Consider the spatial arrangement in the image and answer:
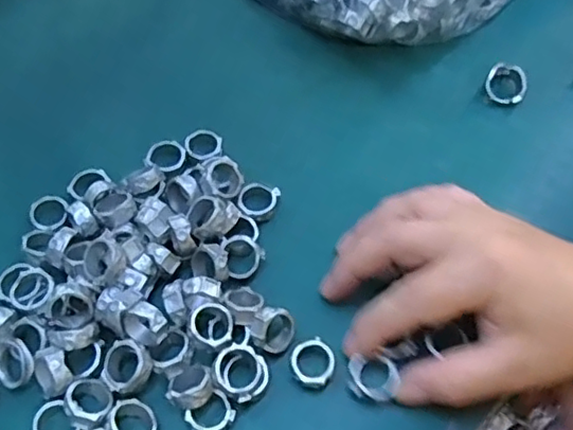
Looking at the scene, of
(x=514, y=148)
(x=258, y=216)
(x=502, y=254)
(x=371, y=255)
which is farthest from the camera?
(x=514, y=148)

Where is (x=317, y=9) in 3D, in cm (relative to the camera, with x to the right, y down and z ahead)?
(2.0, -13.3, 39.9)

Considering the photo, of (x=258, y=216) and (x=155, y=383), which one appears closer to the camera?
(x=155, y=383)

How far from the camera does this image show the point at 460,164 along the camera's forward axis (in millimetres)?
372

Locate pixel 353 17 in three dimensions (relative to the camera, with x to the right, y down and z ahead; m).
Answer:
(0.041, -0.122, 0.382)

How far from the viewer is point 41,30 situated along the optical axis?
0.415 m

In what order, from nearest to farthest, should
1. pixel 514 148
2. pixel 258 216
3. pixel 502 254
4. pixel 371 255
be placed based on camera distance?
pixel 502 254 → pixel 371 255 → pixel 258 216 → pixel 514 148

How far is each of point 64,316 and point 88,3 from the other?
246 millimetres

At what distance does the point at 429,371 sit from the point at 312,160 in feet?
0.469

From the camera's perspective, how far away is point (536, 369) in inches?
10.76

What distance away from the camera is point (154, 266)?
12.19 inches

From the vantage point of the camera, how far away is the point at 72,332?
287 millimetres

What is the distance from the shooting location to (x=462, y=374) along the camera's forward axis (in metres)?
0.277

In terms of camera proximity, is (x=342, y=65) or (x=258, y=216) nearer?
(x=258, y=216)

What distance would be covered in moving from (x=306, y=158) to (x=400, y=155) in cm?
5.6

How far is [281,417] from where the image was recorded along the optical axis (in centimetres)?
28.8

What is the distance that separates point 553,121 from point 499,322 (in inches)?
6.92

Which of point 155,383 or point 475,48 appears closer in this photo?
point 155,383

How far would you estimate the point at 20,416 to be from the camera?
282 mm

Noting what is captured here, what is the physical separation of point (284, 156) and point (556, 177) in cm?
16.1

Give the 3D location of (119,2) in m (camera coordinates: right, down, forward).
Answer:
(-0.121, -0.154, 0.441)

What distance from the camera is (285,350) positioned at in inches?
11.91

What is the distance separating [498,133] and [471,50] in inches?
2.68
